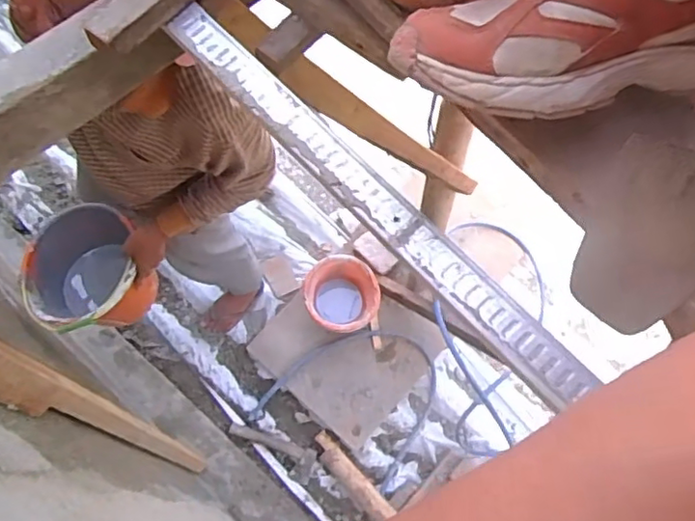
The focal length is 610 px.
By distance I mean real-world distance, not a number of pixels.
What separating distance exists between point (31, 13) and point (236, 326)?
1.538 metres

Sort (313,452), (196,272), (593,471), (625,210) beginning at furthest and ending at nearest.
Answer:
(313,452) → (196,272) → (625,210) → (593,471)

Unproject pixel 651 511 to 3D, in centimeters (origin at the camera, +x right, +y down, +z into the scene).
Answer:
(6.4, 5.3, 12.8)

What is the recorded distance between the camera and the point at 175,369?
2085 mm

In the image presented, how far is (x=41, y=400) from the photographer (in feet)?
2.751

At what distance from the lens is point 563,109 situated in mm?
379

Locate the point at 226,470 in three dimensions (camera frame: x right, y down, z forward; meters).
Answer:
(-0.400, 0.693, 1.996)

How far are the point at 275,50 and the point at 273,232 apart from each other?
1.737 metres

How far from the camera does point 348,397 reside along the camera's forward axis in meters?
2.161

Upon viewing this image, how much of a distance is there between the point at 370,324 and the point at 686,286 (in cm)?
181.1

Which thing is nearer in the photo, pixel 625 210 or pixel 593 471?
pixel 593 471

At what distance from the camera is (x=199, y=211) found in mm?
1252

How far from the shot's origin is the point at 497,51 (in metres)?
0.357

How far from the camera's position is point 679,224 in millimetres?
389

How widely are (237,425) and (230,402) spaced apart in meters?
0.081

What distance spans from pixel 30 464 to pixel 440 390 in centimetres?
171.9

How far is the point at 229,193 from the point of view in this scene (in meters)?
1.221

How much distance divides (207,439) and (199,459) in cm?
7.3

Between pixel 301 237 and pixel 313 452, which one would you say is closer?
pixel 313 452

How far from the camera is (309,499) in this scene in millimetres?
2045

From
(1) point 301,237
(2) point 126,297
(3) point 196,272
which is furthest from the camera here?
(1) point 301,237

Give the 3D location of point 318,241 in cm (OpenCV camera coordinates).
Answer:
(-11.4, -7.3, 234.7)

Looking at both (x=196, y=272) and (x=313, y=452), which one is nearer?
(x=196, y=272)
